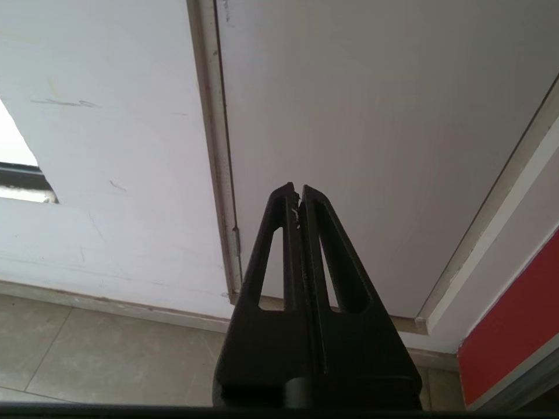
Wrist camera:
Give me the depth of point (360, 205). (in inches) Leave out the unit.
31.0
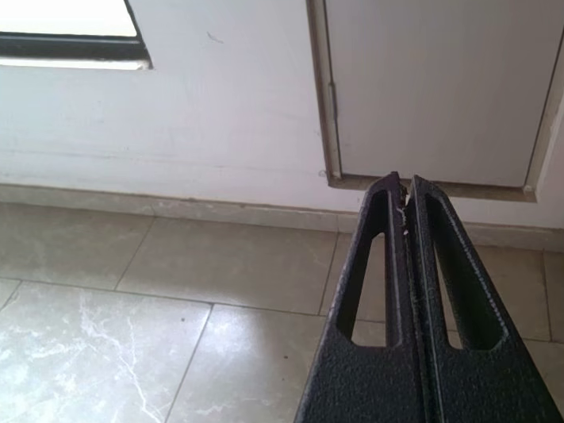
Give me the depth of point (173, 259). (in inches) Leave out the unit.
61.1
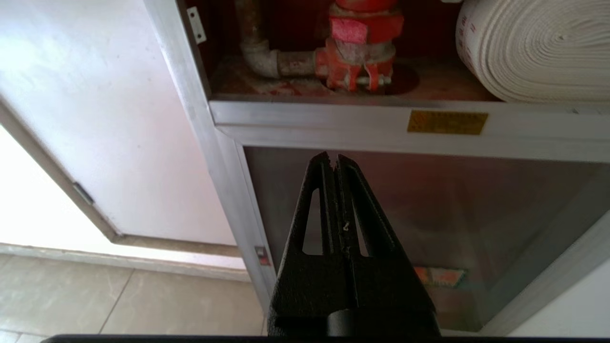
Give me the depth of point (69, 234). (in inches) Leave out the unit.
45.4
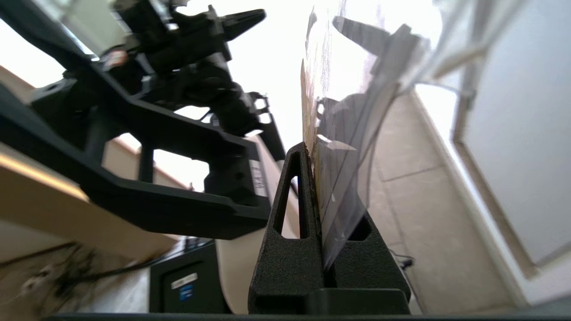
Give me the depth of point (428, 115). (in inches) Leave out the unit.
54.3
